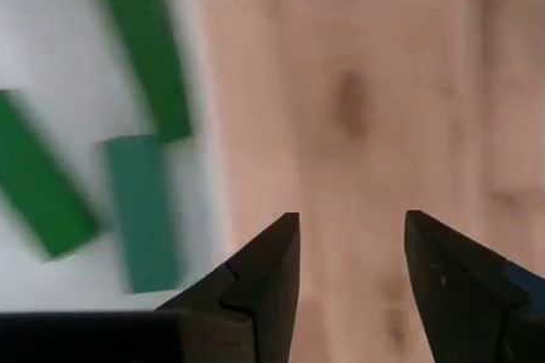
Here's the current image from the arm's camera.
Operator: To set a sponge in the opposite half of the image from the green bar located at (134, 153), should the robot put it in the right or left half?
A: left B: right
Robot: B
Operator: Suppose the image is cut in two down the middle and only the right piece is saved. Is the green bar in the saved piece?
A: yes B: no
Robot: B
